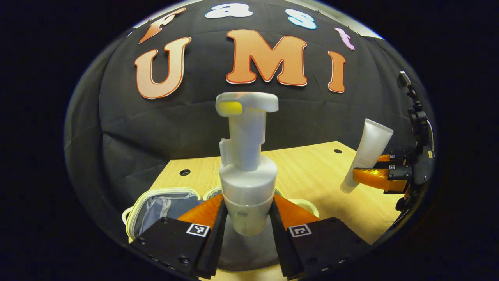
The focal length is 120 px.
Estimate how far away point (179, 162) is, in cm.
59.9
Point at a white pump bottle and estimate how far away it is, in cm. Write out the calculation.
Pixel: (248, 170)
Edge pixels: (222, 163), (275, 163)
Size in the image = 275 − 222 = 53 px
True size ≈ 4.2 cm
Depth = focal length × true size / size in the image = 120 × 4.2 / 53 = 9.5 cm
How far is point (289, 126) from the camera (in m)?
0.62
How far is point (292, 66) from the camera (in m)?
0.45
